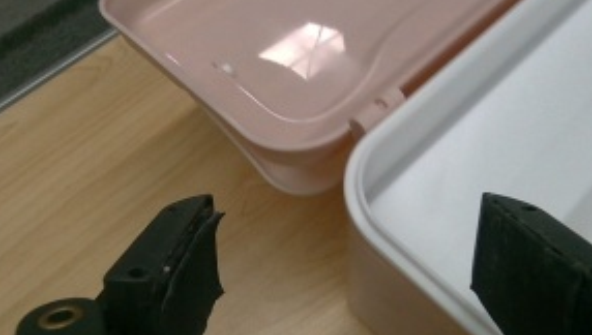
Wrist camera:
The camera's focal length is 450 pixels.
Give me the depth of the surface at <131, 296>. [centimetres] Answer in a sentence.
The surface at <131, 296> sits about 6.7 centimetres away.
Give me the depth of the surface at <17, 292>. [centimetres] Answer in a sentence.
The surface at <17, 292> sits about 26.0 centimetres away.
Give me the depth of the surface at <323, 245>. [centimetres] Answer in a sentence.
The surface at <323, 245> sits about 26.5 centimetres away.
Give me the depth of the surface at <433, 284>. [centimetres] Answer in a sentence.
The surface at <433, 284> sits about 12.3 centimetres away.
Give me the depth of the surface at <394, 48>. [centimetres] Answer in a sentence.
The surface at <394, 48> sits about 21.5 centimetres away.
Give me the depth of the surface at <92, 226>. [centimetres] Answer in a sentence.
The surface at <92, 226> sits about 27.9 centimetres away.
